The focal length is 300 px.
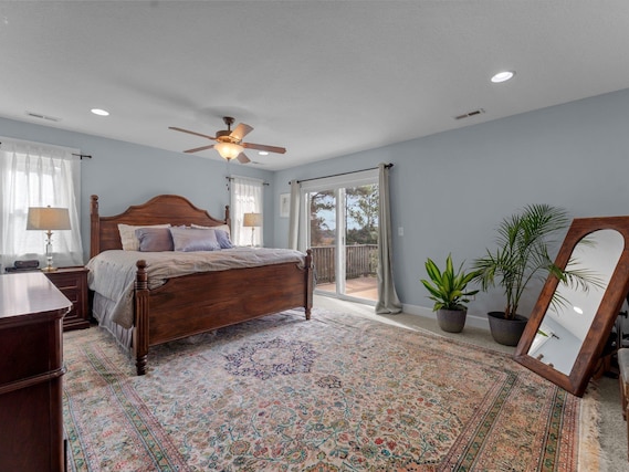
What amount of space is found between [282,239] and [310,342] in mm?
3293

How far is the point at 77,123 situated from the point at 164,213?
1.52 m

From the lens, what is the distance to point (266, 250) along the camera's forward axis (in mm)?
3828

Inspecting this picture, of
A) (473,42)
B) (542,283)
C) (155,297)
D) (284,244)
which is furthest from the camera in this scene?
(284,244)

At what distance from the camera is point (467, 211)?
368 cm

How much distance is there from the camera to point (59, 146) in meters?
3.79

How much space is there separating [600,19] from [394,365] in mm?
2756

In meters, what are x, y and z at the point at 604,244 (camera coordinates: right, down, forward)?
(2.40, 0.07, 2.43)

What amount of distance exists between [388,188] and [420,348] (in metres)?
2.32

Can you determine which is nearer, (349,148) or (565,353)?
(565,353)

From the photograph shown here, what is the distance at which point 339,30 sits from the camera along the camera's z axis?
1.94 m

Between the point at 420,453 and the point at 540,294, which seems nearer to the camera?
the point at 420,453

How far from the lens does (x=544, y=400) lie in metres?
2.00

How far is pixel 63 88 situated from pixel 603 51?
4.42m

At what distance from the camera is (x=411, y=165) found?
4178mm

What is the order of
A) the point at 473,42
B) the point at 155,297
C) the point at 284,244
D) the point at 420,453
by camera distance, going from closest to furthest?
the point at 420,453, the point at 473,42, the point at 155,297, the point at 284,244

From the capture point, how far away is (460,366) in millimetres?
2507

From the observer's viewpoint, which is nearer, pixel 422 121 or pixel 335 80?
pixel 335 80

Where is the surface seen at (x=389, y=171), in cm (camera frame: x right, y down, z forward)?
(112, -95, 441)

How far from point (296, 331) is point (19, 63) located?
3.38 meters

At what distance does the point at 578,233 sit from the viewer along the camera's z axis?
2.64 m

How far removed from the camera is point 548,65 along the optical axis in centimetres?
231

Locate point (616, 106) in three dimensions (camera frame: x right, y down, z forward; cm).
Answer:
(281, -120, 273)
